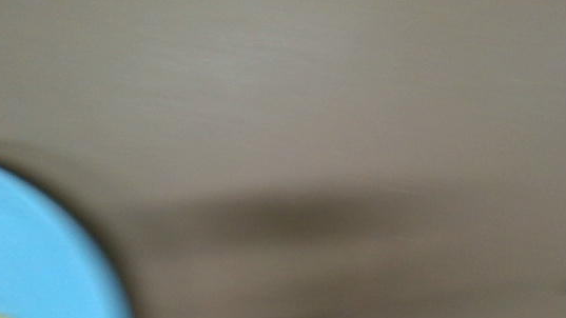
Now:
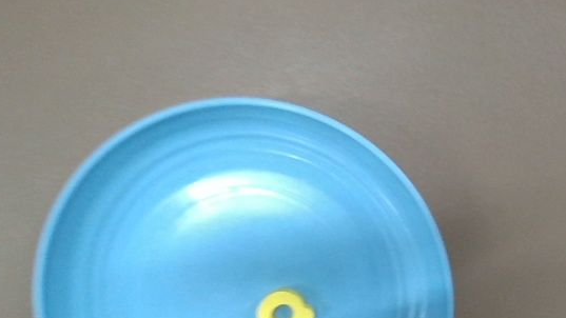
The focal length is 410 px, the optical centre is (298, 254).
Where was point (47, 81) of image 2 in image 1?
out of view
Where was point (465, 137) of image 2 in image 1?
[192, 215]
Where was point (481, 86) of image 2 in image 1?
[210, 174]
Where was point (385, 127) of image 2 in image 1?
[119, 193]
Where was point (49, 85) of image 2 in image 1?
out of view
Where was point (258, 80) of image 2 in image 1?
out of view
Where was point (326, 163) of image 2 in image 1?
[51, 219]
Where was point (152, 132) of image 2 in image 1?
out of view
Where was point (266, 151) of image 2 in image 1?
out of view
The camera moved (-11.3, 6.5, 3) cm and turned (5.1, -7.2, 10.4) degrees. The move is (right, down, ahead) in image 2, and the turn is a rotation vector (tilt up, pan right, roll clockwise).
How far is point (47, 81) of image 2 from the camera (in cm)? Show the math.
Same point in image 1: out of view, so can't triangulate
Depth ≈ 20.0 cm
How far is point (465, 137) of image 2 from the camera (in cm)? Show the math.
Same point in image 1: (192, 215)
Lens distortion: small
Without the rotation = (192, 215) rotated by (-5.1, 7.2, -10.4) degrees = (244, 267)
Disparity in x = 244 - 465 = -221 px
Pixels from centre = 244 - 298 = -54 px
Depth = (focal length · move right - pixels from centre · move ahead) / disparity = (410 · (-11.3) - (-54) · 3) / (-221) = (-4633 - (-162)) / (-221) = -4471 / (-221) = 20.2 cm
